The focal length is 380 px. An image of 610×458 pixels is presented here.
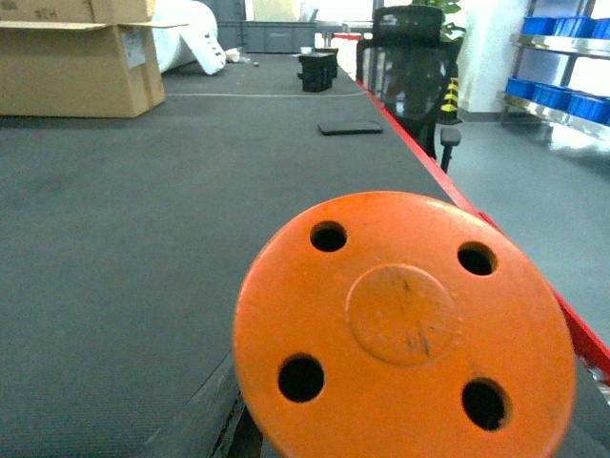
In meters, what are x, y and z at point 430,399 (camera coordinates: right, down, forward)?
(0.020, 0.027, 0.064)

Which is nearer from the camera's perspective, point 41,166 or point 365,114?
point 41,166

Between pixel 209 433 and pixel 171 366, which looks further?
pixel 171 366

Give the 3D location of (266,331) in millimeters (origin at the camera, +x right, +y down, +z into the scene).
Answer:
(-9, 18, 72)

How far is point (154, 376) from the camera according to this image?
1.140 ft

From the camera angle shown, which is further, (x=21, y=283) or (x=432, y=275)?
(x=21, y=283)

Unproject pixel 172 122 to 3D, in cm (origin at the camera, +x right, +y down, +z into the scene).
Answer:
(-40.3, -33.1, 110.0)

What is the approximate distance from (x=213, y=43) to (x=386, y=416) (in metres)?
2.251

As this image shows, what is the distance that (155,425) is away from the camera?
0.310 m

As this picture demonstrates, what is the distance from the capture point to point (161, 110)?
1227 millimetres

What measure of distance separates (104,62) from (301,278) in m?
1.232

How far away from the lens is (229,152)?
0.896m

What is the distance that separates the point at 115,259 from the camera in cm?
50.5

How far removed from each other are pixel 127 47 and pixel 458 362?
4.170 ft

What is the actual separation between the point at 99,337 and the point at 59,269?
0.516ft

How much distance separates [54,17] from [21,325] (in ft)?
3.296

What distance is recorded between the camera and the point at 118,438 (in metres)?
0.301

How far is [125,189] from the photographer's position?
2.322 feet

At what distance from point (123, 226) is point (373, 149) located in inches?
23.10

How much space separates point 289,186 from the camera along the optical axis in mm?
731

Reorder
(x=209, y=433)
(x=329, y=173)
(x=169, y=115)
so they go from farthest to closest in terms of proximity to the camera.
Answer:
1. (x=169, y=115)
2. (x=329, y=173)
3. (x=209, y=433)

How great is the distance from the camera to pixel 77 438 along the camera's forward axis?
30.0 centimetres

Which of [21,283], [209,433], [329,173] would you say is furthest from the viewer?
[329,173]
